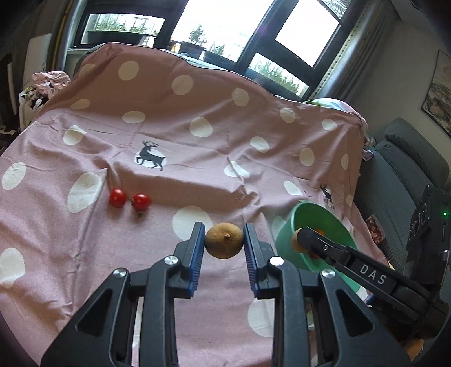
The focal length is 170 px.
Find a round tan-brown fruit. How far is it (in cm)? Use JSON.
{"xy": [224, 244], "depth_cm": 10.4}
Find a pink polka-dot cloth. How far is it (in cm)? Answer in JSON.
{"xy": [197, 113], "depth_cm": 46.8}
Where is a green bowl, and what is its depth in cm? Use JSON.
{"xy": [285, 240], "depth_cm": 24.7}
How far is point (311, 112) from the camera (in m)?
0.606
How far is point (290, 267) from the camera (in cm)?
7.1
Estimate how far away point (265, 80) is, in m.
1.173
